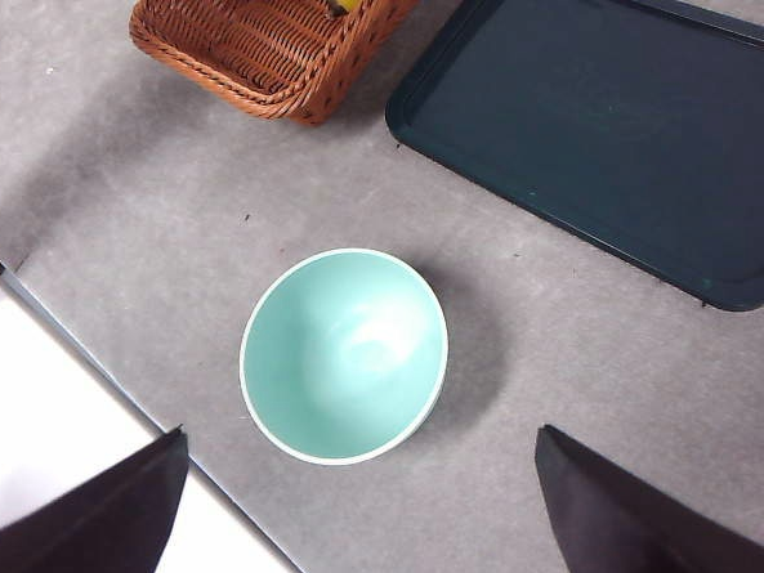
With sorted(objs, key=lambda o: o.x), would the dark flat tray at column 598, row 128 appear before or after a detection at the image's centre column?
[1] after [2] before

[1]

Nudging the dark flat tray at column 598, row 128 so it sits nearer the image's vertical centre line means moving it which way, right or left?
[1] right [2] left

[2]

